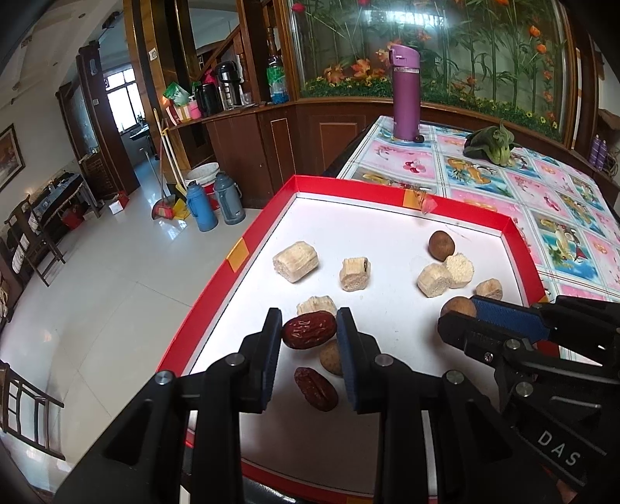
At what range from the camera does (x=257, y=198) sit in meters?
1.623

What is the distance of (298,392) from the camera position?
12.4 cm

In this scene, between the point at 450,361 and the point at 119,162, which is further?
the point at 119,162

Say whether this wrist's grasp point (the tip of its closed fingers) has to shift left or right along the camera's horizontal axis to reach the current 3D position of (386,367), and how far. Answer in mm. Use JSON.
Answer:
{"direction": "right", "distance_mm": 27}

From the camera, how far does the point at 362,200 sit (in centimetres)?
24.9

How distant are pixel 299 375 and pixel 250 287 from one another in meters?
0.085

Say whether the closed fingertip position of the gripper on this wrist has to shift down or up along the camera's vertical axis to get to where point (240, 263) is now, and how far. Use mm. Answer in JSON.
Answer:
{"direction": "up", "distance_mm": 29}

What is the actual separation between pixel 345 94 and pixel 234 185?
2.938 feet

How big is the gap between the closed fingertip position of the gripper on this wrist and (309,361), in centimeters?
3.2

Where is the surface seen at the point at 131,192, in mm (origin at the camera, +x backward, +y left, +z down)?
(-2597, 2461, -886)

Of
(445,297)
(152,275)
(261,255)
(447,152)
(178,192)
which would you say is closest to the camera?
(445,297)

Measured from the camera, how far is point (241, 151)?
1385mm

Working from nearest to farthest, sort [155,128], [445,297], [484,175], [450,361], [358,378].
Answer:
[358,378] → [450,361] → [445,297] → [484,175] → [155,128]

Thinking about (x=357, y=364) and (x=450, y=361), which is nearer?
(x=357, y=364)

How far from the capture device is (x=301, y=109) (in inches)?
47.84

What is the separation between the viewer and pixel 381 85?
1.016 m

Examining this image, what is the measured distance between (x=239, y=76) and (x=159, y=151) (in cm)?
90.9

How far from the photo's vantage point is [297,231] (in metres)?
0.228

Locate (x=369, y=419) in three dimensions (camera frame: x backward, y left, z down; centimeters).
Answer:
(-10.8, -3.5, 9.2)

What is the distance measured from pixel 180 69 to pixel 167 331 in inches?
74.84

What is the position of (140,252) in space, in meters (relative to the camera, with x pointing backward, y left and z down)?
(-1.539, 1.308, -0.027)

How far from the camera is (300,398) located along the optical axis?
0.121m

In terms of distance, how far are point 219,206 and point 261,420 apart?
5.145 feet

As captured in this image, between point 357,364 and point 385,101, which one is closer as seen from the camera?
point 357,364

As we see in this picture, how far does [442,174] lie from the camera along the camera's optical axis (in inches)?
12.68

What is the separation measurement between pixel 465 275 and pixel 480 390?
0.089 m

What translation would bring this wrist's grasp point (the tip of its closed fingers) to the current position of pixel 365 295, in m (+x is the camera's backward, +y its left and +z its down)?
(-0.039, -0.043, -0.006)
